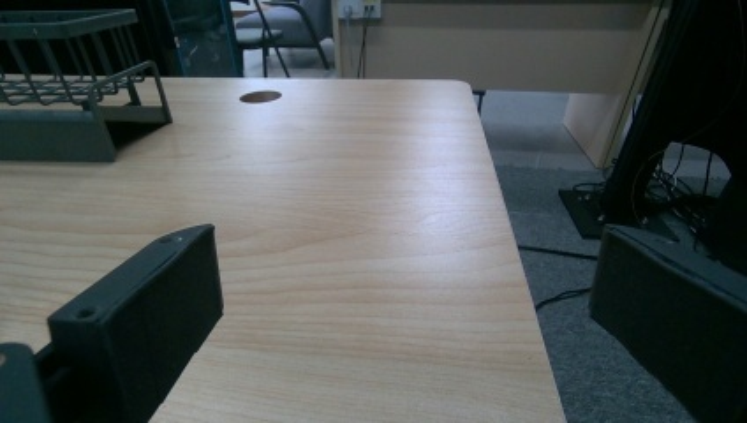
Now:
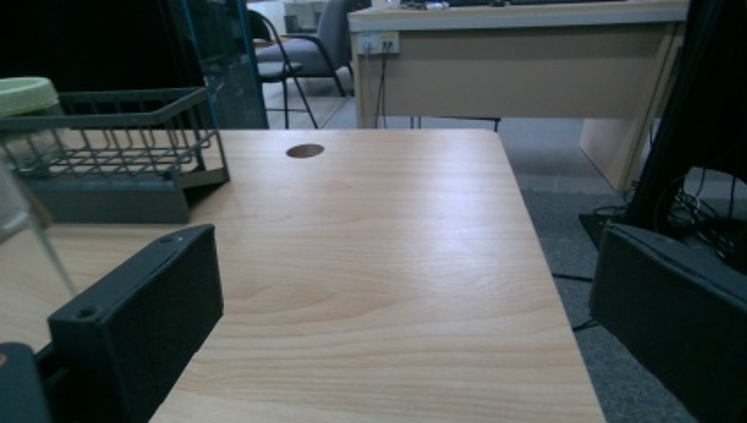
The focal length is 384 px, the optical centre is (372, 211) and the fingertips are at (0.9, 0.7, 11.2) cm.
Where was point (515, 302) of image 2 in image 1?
[464, 239]
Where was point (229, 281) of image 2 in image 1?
[146, 217]
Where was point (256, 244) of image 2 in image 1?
[186, 181]
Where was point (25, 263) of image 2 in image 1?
out of view
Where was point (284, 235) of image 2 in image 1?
[219, 173]
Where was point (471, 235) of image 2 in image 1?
[425, 175]
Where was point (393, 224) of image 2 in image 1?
[343, 164]
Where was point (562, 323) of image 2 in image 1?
[512, 260]
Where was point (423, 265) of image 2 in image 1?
[368, 203]
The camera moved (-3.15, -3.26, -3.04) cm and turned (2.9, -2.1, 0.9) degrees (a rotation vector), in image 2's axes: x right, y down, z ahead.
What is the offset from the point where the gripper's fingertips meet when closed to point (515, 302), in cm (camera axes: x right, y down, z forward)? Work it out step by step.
Same point in image 1: (464, 239)
Lens distortion: small
Without the rotation = (464, 239) rotated by (-2.9, 2.1, -0.9) degrees = (480, 257)
Shift in y = 257 - 302 = -45 px
Pixels from centre = 257 - 211 = 46 px
Depth = (focal length * move down - pixels from centre * move ahead) / shift = (384 * (-3.26) - 46 * (-3.04)) / (-45) = (-1251.84 - (-139.84)) / (-45) = -1112 / (-45) = 24.7 cm
Right of the camera = (x - centre x) * depth / focal length = (515 - 372) * 24.7 / 384 = 9.2 cm
Down from the camera = (y - centre y) * depth / focal length = (302 - 211) * 24.7 / 384 = 5.9 cm
Offset = (right, down, depth) - fingertips = (9.2, 5.9, 24.7) - (0.9, 0.7, 11.2) = (8.3, 5.2, 13.5) cm
Between the fingers? no
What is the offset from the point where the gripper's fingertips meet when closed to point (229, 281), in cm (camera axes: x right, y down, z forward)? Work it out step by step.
Same point in image 1: (146, 217)
Lens distortion: small
Without the rotation = (146, 217) rotated by (-2.9, 2.1, -0.9) degrees = (164, 240)
Shift in x = 164 - 229 = -65 px
Pixels from centre = 164 - 372 = -208 px
Depth = (focal length * move right - pixels from centre * move ahead) / shift = (384 * (-3.15) - (-208) * (-3.04)) / (-65) = (-1209.6 - 632.32) / (-65) = -1841.92 / (-65) = 28.3 cm
Right of the camera = (x - centre x) * depth / focal length = (229 - 372) * 28.3 / 384 = -10.5 cm
Down from the camera = (y - centre y) * depth / focal length = (281 - 211) * 28.3 / 384 = 5.2 cm
Offset = (right, down, depth) - fingertips = (-10.5, 5.2, 28.3) - (0.9, 0.7, 11.2) = (-11.4, 4.5, 17.1) cm
Between the fingers? no
